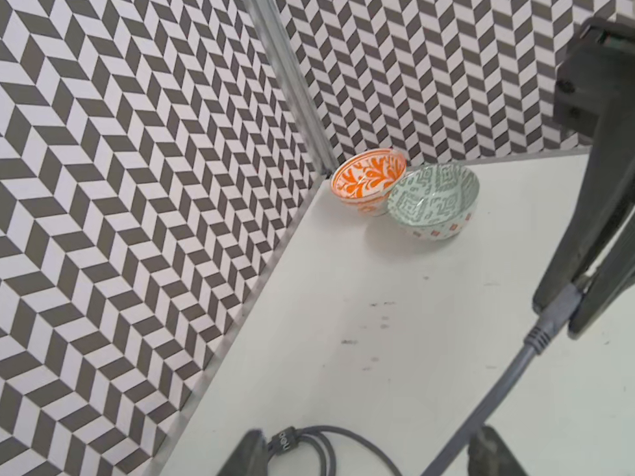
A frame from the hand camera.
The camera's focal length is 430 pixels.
Question: So the gripper opens to 0.2 meters. Is the green bowl at [433, 199] narrow enough for it? Write 1 for yes and 0 for no.
Answer: 1

Question: Toward the green bowl at [433, 199], how far does the orange bowl at [368, 175] need to go in each camera direction: left/right, up/down, forward/back? Give it in m.
Answer: right by 0.082 meters, then down by 0.033 meters, then back by 0.071 meters

